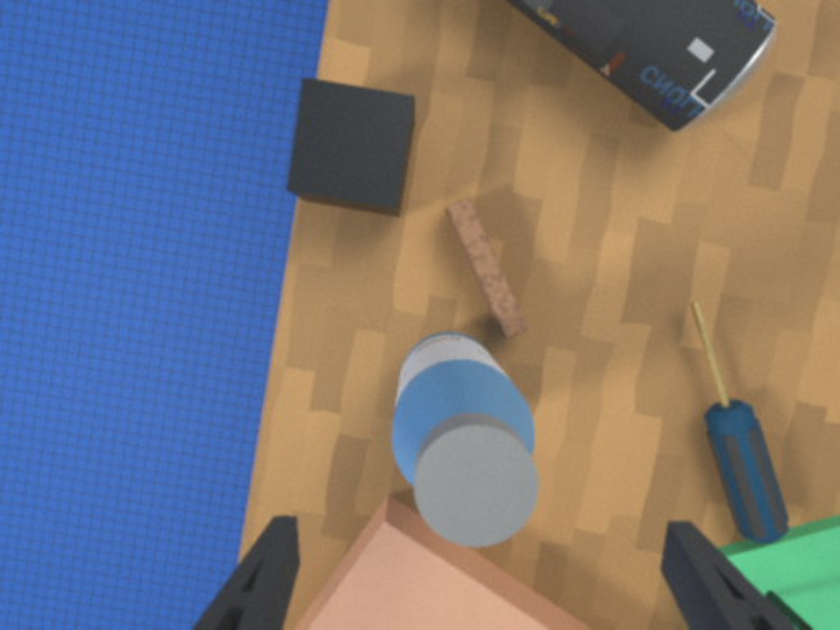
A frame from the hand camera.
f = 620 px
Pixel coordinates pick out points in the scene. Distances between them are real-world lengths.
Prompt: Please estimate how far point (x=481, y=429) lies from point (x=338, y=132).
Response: About 14.0 centimeters.

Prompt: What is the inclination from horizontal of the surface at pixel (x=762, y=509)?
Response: About 7°.

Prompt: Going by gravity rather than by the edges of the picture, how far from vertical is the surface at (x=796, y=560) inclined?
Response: About 90°.

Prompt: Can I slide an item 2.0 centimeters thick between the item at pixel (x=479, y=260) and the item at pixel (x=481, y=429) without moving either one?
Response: No.

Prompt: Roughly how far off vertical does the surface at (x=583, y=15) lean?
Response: About 35°.

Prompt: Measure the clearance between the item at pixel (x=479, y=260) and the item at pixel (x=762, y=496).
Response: About 7.4 centimeters.

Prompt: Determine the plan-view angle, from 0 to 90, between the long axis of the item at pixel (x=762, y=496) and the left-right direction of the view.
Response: About 71°.

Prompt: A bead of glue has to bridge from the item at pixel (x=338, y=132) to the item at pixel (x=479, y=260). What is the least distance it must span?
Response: About 2.0 centimeters.

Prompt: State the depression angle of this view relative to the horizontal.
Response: About 85°.

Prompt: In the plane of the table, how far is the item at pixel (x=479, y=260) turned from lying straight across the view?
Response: About 65°.

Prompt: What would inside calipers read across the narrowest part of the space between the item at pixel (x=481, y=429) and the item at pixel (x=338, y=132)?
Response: About 5.6 centimeters.

